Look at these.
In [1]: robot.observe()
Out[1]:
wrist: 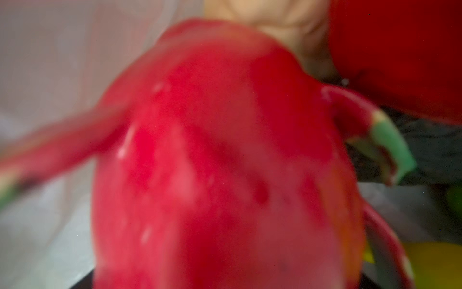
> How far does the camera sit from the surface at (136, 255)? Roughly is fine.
approx. 4 cm
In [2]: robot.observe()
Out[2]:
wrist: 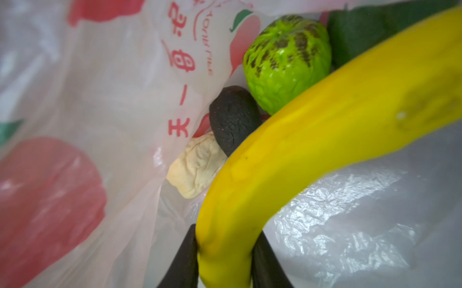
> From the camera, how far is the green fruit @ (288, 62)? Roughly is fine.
approx. 11 cm
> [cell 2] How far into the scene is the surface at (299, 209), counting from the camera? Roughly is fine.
approx. 17 cm
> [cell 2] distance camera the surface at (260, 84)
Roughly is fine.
approx. 12 cm
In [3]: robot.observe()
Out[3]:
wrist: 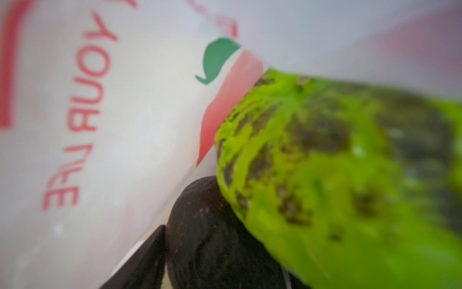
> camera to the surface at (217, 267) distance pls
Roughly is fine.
approx. 6 cm
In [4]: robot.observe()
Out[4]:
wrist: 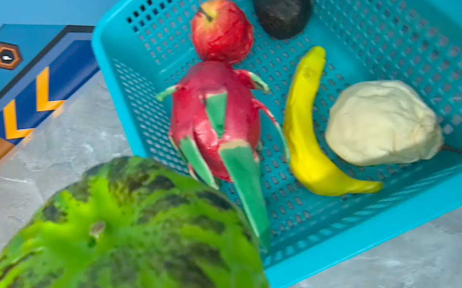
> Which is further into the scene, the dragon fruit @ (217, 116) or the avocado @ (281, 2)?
the avocado
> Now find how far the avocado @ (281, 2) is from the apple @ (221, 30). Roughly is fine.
approx. 7 cm
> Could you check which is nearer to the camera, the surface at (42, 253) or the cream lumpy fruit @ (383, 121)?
the surface at (42, 253)
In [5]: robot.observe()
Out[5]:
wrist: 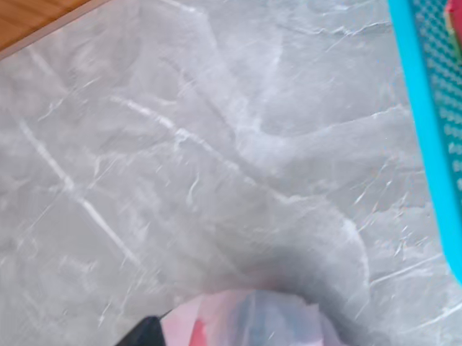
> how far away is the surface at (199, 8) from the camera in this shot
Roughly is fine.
approx. 48 cm
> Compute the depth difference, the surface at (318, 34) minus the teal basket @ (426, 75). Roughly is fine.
approx. 16 cm
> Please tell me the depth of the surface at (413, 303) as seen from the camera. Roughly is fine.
approx. 32 cm
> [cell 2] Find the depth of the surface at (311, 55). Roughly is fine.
approx. 11 cm
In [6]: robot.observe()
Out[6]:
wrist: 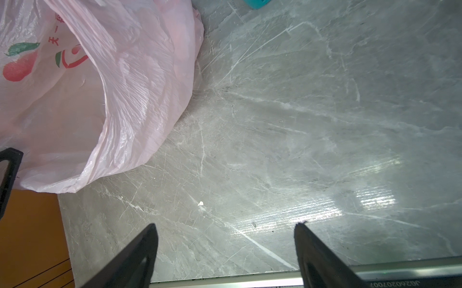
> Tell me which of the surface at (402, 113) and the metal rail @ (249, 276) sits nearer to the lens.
the surface at (402, 113)
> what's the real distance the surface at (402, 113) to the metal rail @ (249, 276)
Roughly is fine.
approx. 29 cm
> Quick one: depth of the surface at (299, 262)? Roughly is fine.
approx. 9 cm
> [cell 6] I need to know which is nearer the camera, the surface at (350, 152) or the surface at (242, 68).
the surface at (350, 152)
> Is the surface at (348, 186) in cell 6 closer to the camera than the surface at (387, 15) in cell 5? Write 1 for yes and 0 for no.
1
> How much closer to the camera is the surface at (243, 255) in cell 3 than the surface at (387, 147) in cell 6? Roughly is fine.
12 cm
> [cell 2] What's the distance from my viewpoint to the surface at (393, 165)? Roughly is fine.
approx. 13 cm
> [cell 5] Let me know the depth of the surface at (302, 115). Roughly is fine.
approx. 39 cm
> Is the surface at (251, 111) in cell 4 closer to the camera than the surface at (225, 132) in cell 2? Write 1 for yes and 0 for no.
0
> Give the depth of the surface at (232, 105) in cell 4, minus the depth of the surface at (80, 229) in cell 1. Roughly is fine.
18 cm
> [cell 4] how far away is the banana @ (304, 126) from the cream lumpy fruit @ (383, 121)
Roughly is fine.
approx. 7 cm
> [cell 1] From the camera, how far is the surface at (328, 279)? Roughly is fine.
approx. 5 cm
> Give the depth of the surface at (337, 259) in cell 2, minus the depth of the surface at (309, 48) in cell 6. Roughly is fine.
-6 cm
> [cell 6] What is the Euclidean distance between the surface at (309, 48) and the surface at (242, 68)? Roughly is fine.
approx. 10 cm
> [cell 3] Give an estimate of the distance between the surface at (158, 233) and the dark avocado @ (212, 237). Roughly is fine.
approx. 4 cm
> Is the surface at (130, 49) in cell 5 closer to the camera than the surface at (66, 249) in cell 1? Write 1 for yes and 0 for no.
0
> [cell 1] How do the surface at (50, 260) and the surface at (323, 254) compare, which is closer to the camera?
the surface at (323, 254)
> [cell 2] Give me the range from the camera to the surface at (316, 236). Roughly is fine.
approx. 17 cm
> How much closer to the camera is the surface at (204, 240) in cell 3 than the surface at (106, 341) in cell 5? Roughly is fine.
44 cm
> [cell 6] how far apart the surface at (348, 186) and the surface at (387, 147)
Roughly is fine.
approx. 6 cm
